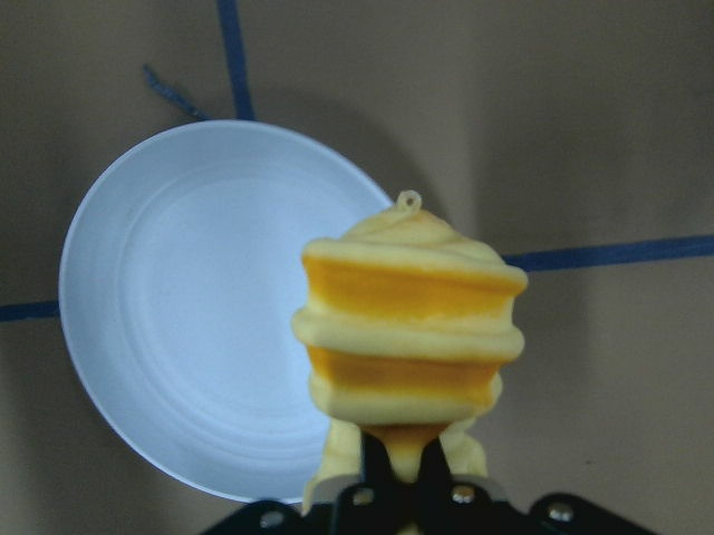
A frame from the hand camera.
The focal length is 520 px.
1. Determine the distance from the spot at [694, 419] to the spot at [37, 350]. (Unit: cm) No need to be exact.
37
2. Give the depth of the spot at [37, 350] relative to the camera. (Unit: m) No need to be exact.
0.32
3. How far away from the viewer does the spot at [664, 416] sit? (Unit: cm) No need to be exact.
26
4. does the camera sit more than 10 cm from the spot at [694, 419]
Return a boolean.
True
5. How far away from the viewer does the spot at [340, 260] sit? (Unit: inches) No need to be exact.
5
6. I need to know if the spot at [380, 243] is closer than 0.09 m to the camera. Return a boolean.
False
